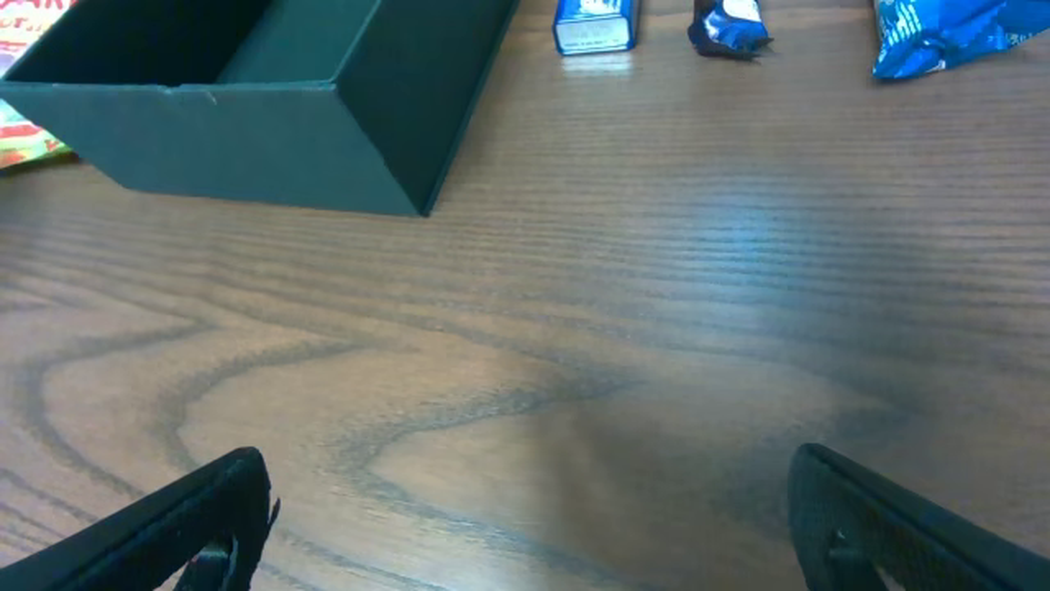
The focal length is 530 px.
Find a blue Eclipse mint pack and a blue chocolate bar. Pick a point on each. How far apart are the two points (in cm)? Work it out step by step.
Blue Eclipse mint pack: pixel (727, 32), depth ≈ 23.4 cm
Blue chocolate bar: pixel (599, 30), depth ≈ 26.3 cm
Offset across the image ≈ 5.4 cm
Depth offset = 26.3 - 23.4 = 2.9 cm
Total distance = √(offset across the image² + depth offset²) = √(5.4² + 2.9²) = 6.1 cm
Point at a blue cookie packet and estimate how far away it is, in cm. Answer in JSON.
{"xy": [939, 33], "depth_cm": 19.7}
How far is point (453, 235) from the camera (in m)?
0.24
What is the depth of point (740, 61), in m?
0.25
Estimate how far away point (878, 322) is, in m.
0.18
